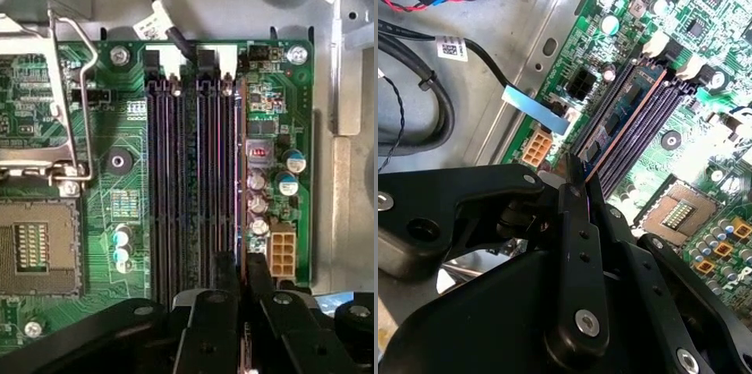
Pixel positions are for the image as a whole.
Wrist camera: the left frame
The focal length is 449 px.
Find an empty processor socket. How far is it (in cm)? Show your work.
Pixel: (33, 247)
Endpoints: (32, 201), (32, 294)
Size in pixels = 294 - 201 = 93 px
Real size ≈ 4.0 cm
Depth = focal length × real size / size in pixels = 449 × 4.0 / 93 = 19.3 cm
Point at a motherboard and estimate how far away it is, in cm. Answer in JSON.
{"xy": [277, 111], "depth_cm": 18.4}
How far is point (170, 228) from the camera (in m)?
0.183
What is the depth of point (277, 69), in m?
0.182
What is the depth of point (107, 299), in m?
0.192
